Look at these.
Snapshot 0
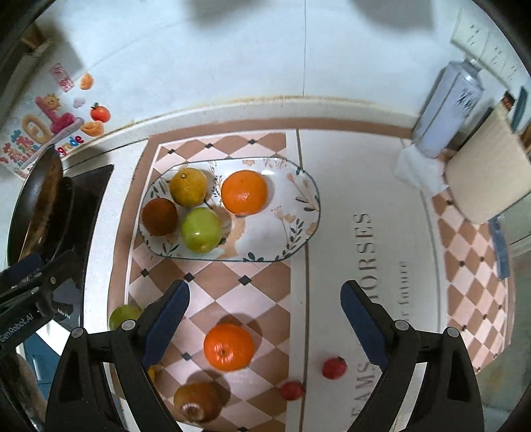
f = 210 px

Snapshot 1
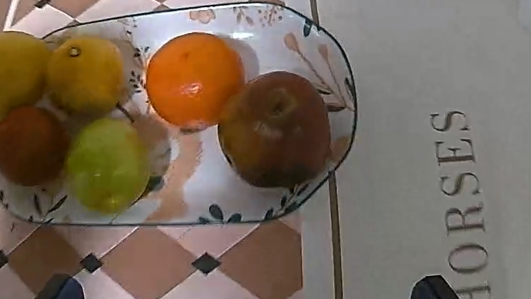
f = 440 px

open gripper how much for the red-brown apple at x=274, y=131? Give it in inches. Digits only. 2.5
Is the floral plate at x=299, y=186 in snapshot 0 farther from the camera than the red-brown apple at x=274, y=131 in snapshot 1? Yes
